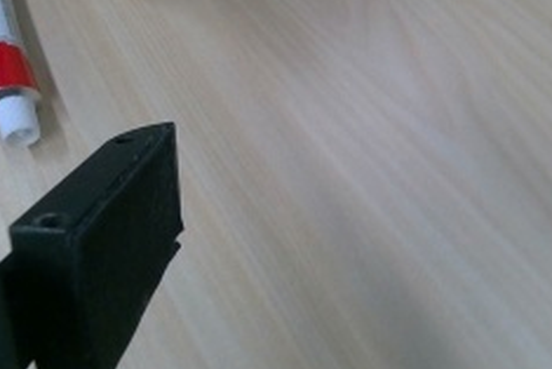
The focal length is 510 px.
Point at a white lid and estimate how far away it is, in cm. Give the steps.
Pixel: (15, 113)
Edge pixels: (11, 97), (21, 143)
Apparent size = sqrt((21 - 11)^2 + (143 - 97)^2) = 47 px
Real size: about 1.9 cm
Depth = focal length * real size / apparent size = 510 * 1.9 / 47 = 20.6 cm
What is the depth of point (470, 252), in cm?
20.0
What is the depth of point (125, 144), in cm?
8.7
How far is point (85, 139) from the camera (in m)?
0.21
